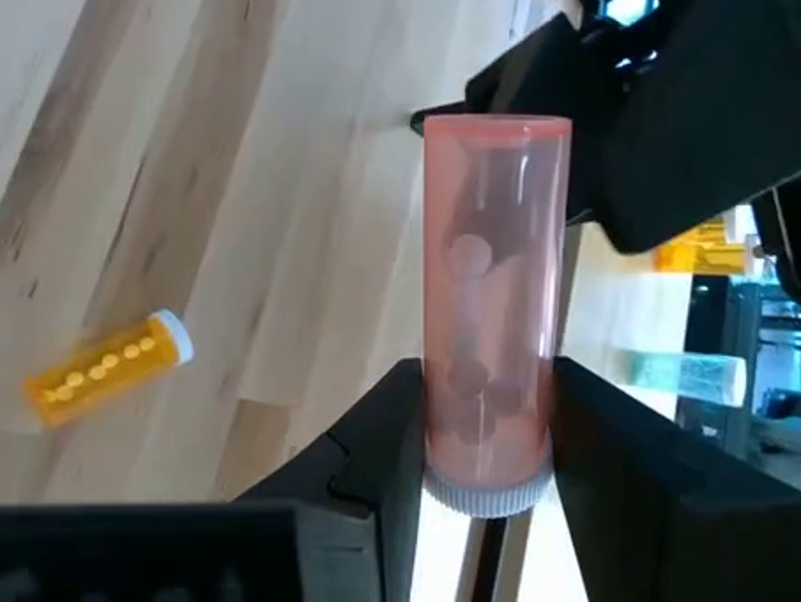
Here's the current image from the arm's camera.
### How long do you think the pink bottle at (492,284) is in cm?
I'd guess 6.6 centimetres.

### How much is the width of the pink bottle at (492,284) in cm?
I'd estimate 2.3 centimetres.

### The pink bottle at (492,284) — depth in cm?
The pink bottle at (492,284) sits about 9.5 centimetres away.

